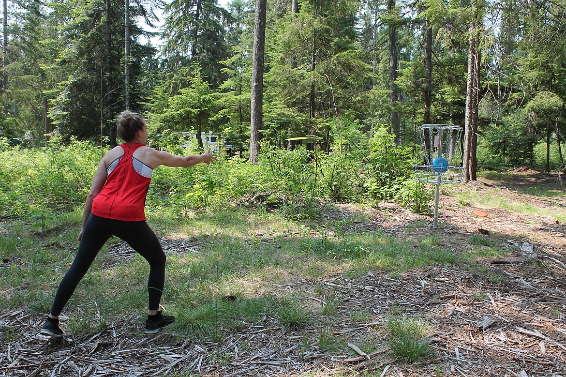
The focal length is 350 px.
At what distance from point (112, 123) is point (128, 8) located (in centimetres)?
539

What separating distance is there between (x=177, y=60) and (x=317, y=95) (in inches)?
481

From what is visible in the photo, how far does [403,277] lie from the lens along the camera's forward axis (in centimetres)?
390

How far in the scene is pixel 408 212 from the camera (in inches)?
293

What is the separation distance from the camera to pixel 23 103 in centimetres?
2527

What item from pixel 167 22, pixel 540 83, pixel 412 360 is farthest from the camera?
pixel 167 22

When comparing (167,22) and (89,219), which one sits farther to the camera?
(167,22)

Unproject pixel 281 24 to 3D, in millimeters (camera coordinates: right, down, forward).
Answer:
(-70, -6791, 14516)

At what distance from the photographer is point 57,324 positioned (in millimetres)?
2578

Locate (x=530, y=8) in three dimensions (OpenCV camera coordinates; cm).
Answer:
(586, -425, 830)

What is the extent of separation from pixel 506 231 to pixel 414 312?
4127mm

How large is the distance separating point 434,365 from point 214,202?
533 cm

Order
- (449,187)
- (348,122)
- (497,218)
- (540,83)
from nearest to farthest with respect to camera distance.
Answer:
(497,218) → (348,122) → (449,187) → (540,83)

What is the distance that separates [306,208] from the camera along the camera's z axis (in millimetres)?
6559

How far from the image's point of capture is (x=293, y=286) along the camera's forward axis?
366 cm

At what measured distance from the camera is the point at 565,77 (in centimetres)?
1550

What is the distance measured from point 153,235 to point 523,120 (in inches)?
991

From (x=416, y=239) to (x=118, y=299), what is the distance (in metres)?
4.23

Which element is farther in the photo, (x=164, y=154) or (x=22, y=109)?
(x=22, y=109)

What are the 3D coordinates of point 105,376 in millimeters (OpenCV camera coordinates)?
(-1157, 1225, 2287)

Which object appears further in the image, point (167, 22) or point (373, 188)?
point (167, 22)

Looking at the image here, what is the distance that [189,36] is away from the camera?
2212cm

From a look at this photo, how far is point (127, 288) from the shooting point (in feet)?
11.6
